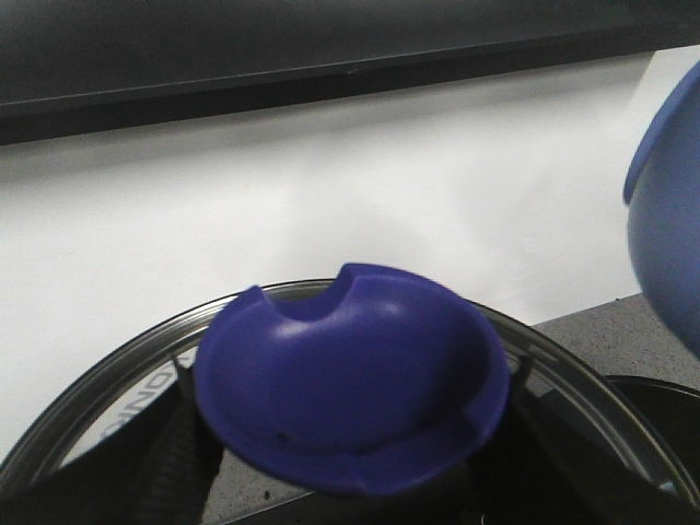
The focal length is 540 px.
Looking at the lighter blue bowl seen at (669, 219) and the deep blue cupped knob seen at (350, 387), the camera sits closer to the deep blue cupped knob.
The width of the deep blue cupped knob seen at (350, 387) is 5 centimeters.
